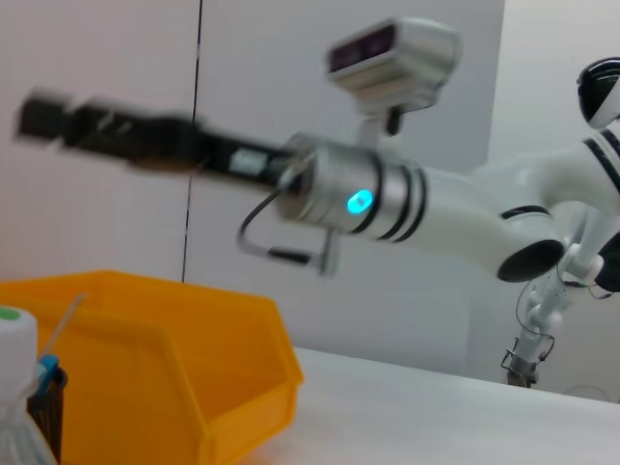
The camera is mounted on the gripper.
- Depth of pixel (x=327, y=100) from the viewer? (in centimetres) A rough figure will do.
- 84 cm.
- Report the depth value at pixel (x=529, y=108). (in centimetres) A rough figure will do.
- 253 cm.
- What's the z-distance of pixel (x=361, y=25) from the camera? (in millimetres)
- 820 mm.
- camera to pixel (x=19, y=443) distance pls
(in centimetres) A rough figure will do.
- 16 cm.
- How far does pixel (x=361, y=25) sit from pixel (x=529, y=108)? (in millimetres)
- 1899 mm.
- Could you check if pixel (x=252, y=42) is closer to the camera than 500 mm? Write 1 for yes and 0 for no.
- 0
